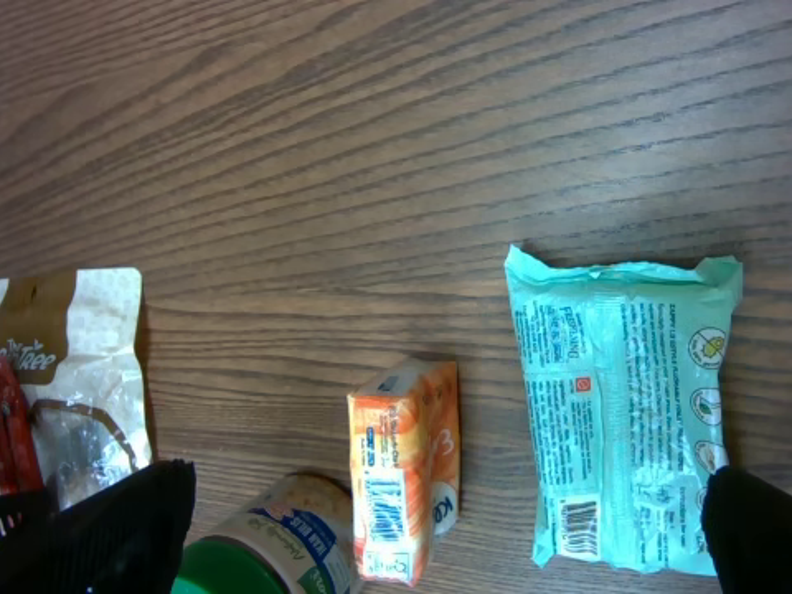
jaw tip to the tan plastic snack pouch at <53, 320> distance: 30.3 cm.
gap fingertips the orange packet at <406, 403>: 9.3 cm.
the green lid offset from the gripper tips along pointing direction: 7.0 cm.
forward fingertip travel left to the barcode at <578, 512>: 7.4 cm.
the green lid horizontal side vs hand: Left.
the barcode at <578, 512> L-R distance from jaws: Right: 4.7 cm.
